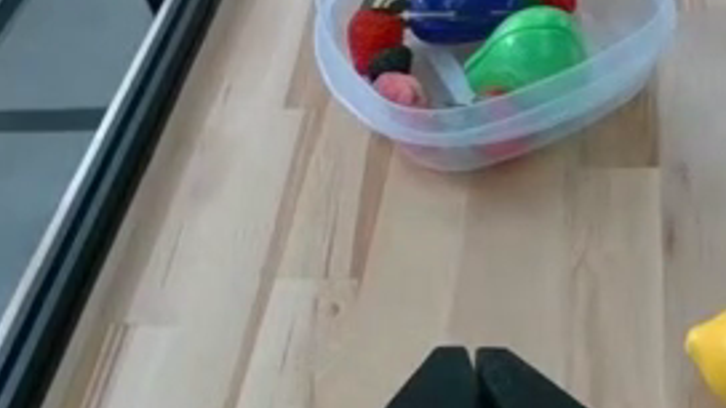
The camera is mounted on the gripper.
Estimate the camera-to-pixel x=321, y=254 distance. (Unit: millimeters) 429 millimetres
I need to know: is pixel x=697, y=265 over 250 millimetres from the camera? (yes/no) Yes
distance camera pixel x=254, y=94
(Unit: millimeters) 526 millimetres
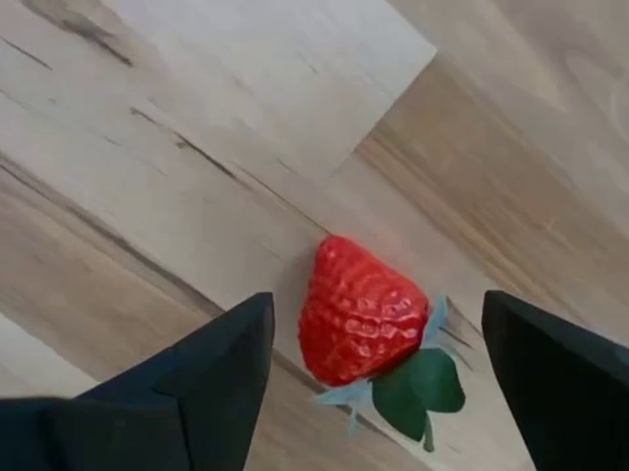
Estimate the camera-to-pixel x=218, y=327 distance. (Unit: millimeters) 85 millimetres
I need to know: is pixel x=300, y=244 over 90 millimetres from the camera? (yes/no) Yes
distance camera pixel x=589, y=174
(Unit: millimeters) 101 millimetres
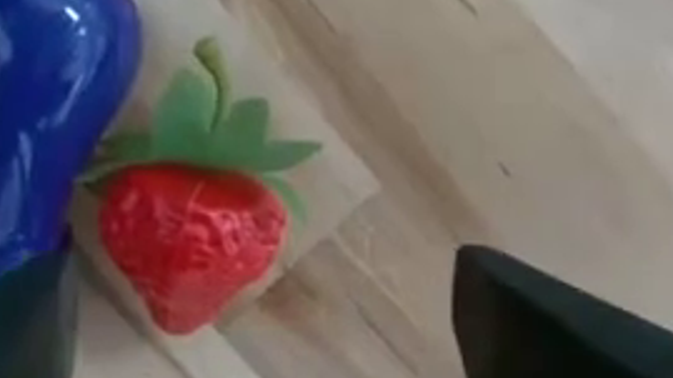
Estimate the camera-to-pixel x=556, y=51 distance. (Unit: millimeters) 168 millimetres
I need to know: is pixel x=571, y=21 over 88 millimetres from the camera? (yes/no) Yes
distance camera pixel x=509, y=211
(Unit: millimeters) 169 millimetres
